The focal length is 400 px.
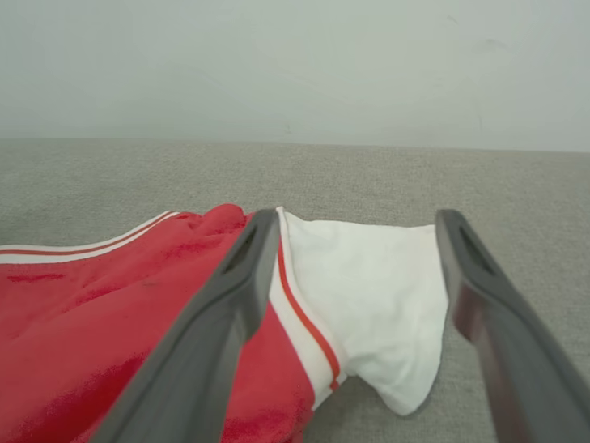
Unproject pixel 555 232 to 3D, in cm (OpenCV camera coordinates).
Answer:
(19.2, 0.9, 26.7)

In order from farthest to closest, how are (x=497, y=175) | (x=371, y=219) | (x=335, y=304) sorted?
(x=497, y=175) → (x=371, y=219) → (x=335, y=304)

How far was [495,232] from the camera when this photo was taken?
0.882 ft

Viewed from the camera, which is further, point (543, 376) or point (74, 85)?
point (74, 85)

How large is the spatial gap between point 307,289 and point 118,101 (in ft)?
1.72

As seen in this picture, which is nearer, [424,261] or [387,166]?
[424,261]

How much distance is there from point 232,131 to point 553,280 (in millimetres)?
487

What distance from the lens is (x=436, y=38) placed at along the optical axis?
1.525ft

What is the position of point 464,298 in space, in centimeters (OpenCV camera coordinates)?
(3.6, 1.7, 8.1)

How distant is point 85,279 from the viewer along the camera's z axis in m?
0.26

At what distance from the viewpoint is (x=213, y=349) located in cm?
7.5

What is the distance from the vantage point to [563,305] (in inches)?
8.54

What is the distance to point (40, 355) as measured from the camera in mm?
187

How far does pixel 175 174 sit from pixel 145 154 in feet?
0.22

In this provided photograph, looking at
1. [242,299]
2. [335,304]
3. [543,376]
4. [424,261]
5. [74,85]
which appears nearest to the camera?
[543,376]

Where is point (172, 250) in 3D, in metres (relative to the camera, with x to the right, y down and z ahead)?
(-0.073, 0.017, 0.256)

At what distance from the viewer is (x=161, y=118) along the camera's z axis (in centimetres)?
62.2

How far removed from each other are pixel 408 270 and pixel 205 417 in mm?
190

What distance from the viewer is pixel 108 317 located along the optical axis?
0.20 metres

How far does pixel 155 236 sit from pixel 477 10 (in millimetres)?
435

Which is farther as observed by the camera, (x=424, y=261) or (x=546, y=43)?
(x=546, y=43)

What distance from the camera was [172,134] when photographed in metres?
0.64

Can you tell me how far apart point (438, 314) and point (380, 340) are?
47mm
